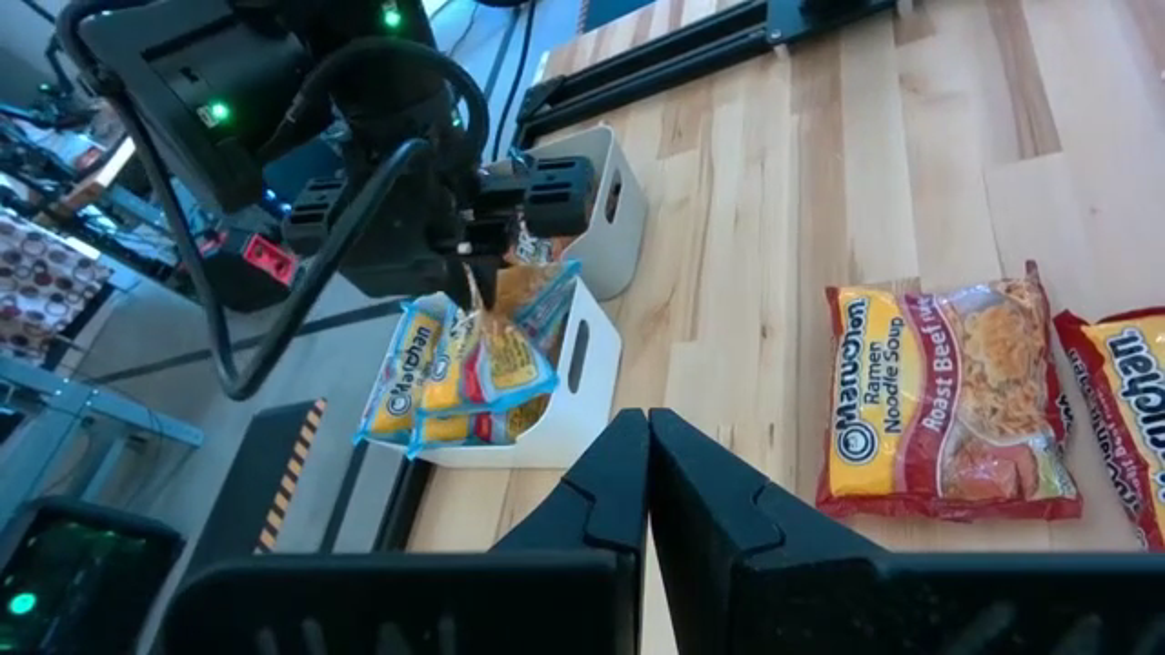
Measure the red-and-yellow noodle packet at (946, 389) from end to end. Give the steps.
Real size ≈ 12.2 cm
Edge pixels: (945, 293), (949, 517)
Size in pixels = √((949 − 945)² + (517 − 293)²) = 224 px
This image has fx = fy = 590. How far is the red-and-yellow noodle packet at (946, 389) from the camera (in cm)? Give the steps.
Depth = focal length × real size ÷ size in pixels = 590 × 12.2 ÷ 224 = 32.1 cm
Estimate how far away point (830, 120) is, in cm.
50.1
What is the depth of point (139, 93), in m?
0.212
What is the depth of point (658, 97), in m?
0.656
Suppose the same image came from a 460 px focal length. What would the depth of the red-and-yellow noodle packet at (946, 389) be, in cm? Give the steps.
Depth = focal length × real size ÷ size in pixels = 460 × 12.2 ÷ 224 = 25.1 cm
